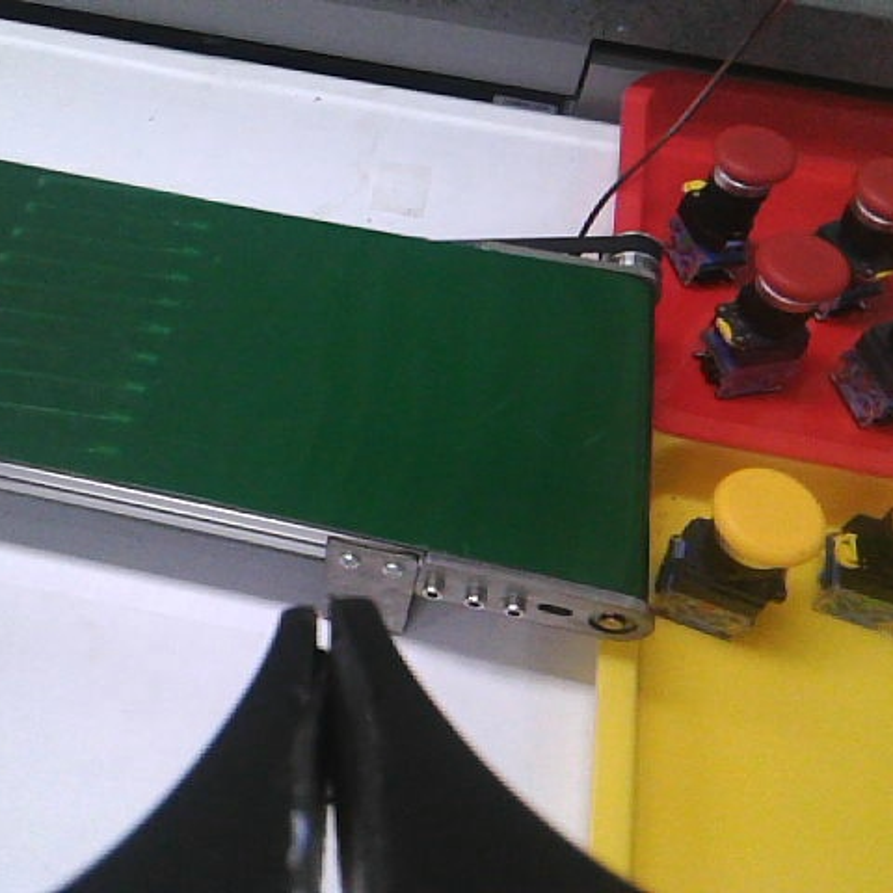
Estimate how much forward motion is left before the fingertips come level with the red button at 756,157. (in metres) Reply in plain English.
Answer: In the gripper's forward direction, the gap from the tips to the red button at 756,157 measures 0.341 m.
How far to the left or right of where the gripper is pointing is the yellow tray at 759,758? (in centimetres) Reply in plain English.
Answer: The lateral offset of the yellow tray at 759,758 from the gripper fingertips is 16.0 cm to the right.
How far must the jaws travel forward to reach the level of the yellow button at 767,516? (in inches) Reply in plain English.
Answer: Only counting the approach direction, the yellow button at 767,516 is forward of the fingertip plane by 7.4 in.
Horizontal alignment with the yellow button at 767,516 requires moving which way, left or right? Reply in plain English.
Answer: In this image, the yellow button at 767,516 sits on the gripper's right.
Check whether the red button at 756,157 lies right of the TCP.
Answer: yes
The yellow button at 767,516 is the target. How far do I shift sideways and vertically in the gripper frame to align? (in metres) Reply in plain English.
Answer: The in-plane displacement from the gripper axis to the yellow button at 767,516 amounts to 0.149 m to the right and 0.070 m down.
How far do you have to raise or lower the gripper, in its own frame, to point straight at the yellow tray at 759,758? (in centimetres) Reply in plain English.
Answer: In gripper coordinates, the vertical correction needed to align with the yellow tray at 759,758 is 16.8 cm down.
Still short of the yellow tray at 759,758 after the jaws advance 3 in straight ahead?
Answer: yes
